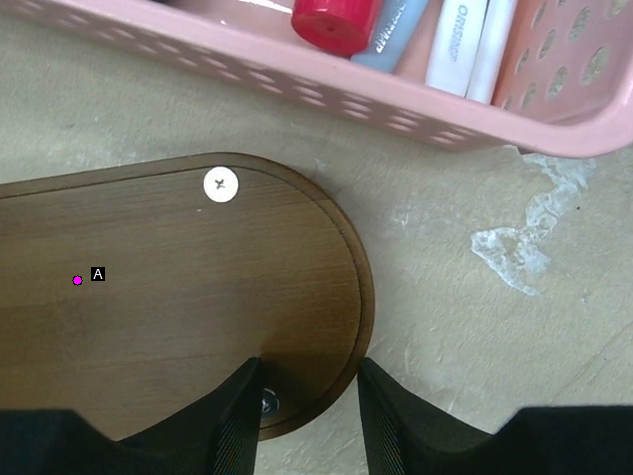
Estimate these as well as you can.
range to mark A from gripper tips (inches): 3.3
